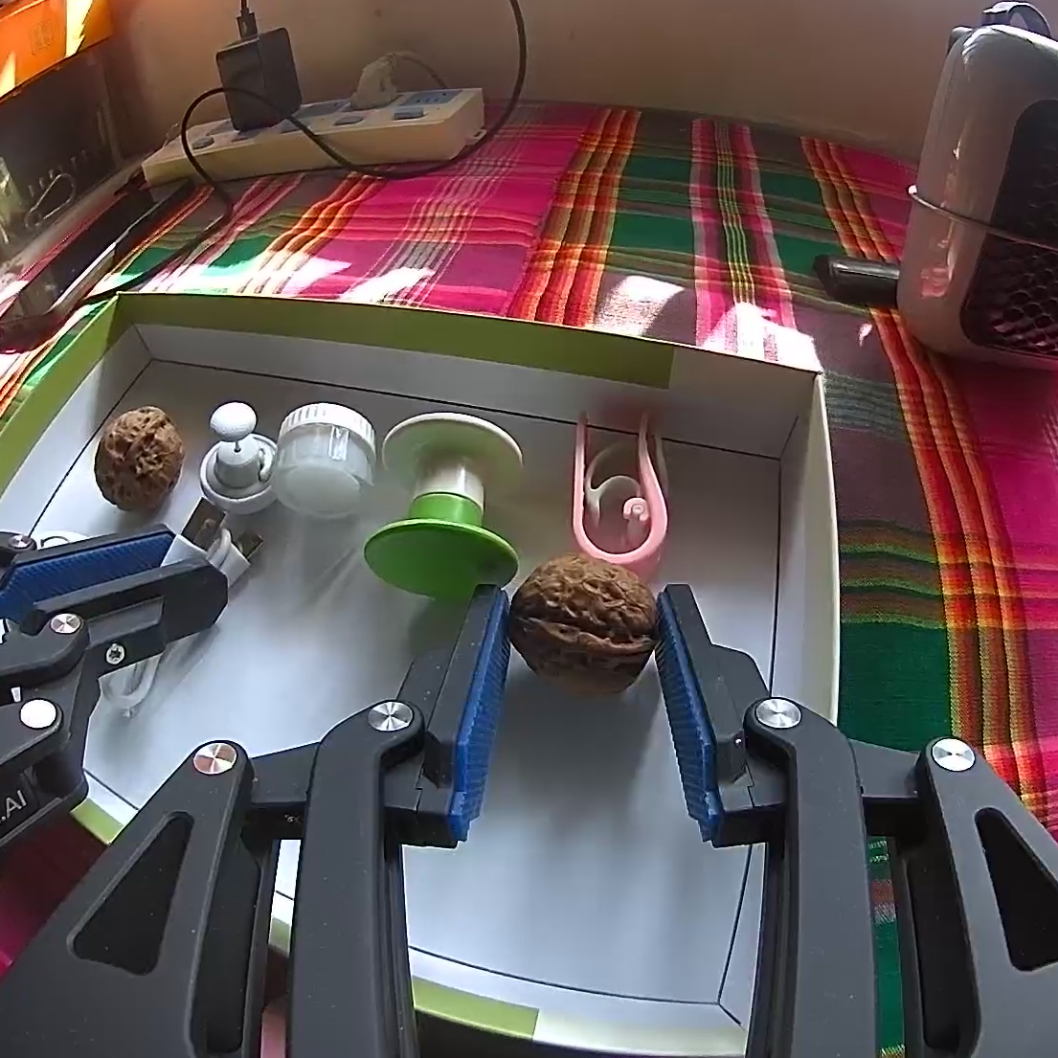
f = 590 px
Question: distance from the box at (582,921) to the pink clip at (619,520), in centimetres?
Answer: about 9.0 centimetres

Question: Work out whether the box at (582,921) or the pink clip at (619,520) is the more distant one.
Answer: the pink clip

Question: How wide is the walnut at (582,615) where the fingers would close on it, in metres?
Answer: about 0.029 metres

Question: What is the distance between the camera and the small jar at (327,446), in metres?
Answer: about 0.134 metres

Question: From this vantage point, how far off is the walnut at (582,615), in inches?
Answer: about 4.3 inches

